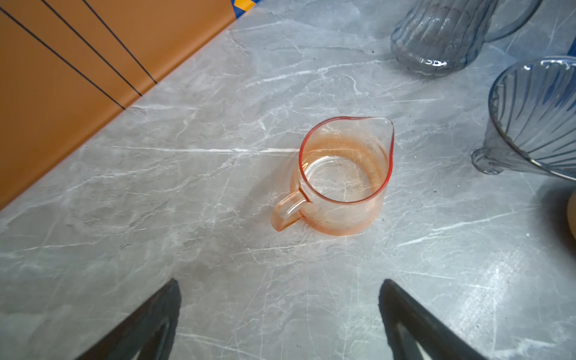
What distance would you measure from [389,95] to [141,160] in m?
0.37

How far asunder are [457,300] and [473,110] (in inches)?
8.35

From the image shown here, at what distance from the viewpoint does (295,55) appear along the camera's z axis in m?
0.33

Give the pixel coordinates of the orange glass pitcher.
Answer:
(339, 177)

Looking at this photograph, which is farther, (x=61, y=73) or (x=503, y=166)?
(x=61, y=73)

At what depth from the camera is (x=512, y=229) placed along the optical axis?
0.678ft

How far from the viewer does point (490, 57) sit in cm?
27.9

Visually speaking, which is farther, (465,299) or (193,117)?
(193,117)

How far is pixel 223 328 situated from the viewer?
8.46 inches

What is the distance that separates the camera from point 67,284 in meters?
0.26

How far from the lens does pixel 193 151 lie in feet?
0.97

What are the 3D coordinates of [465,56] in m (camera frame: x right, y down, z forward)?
(0.231, -0.139, 0.253)

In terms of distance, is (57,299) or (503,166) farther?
(57,299)

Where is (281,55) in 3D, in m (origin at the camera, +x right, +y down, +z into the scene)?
(0.001, -0.187, 0.336)

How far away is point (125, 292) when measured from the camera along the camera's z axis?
0.796 feet

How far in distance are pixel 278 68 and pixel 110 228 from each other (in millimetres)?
328

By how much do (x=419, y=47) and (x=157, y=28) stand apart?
399 millimetres

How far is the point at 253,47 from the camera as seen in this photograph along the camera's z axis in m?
0.35
